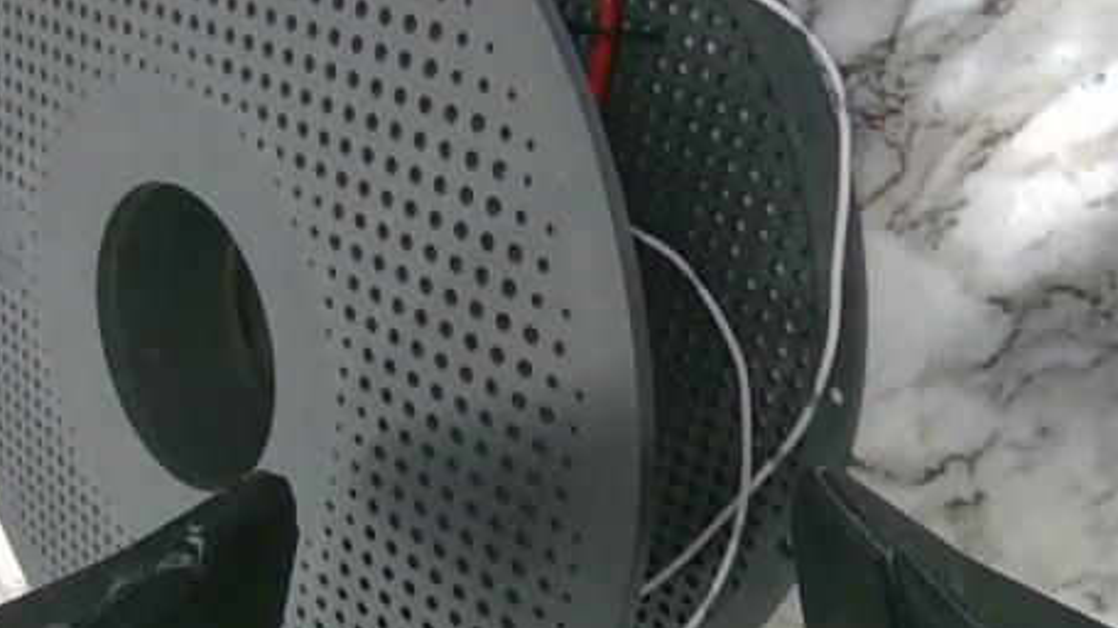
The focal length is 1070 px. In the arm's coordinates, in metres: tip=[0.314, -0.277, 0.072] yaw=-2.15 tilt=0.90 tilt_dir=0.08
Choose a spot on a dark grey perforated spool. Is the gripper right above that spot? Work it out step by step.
Dark grey perforated spool: pixel (248, 52)
Going straight down, the gripper lands at: (548, 495)
Offset right in the picture: about -0.046 m
Offset up in the picture: about 0.061 m
Picture right, in the arm's axes = (cos(yaw), sin(yaw)) = (cos(-2.15), sin(-2.15)) = (-0.547, -0.837)
Picture up, in the arm's axes = (-sin(yaw), cos(yaw)) = (0.837, -0.547)
Move = offset right * picture right + offset up * picture up = -0.046 * (-0.547, -0.837) + 0.061 * (0.837, -0.547) = (0.076, 0.005) m
Target = tip + move = (0.314, -0.277) + (0.076, 0.005) = (0.390, -0.272) m
Length of the move = sqrt(0.076^2 + 0.005^2) = 0.076 m
Lined up (within 0.02 m)? 0.076 >= 0.02, so no
